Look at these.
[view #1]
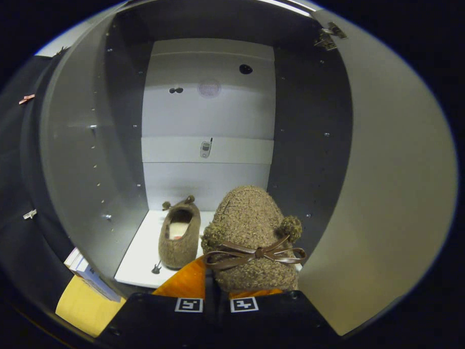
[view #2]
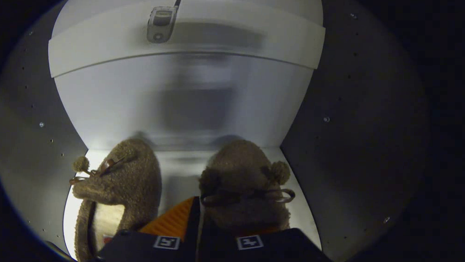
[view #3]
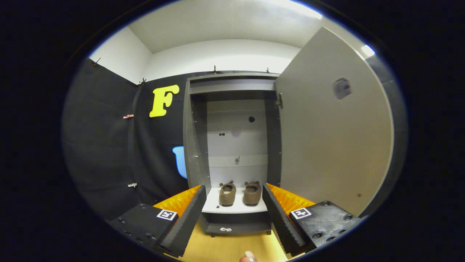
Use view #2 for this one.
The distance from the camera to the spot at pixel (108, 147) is 18.0 centimeters.
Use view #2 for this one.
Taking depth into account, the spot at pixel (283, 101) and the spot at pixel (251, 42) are 9.5 centimeters apart.
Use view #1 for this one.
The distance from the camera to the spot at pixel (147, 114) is 36.0 centimeters.
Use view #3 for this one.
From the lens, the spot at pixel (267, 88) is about 43.5 centimeters away.
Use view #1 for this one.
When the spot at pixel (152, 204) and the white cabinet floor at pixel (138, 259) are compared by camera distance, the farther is the spot at pixel (152, 204).
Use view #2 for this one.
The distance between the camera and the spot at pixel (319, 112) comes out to 16.5 centimeters.
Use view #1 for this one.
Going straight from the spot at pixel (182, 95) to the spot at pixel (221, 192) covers 31.6 centimeters.
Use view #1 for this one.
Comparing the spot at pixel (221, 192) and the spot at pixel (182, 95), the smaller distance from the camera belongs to the spot at pixel (182, 95).
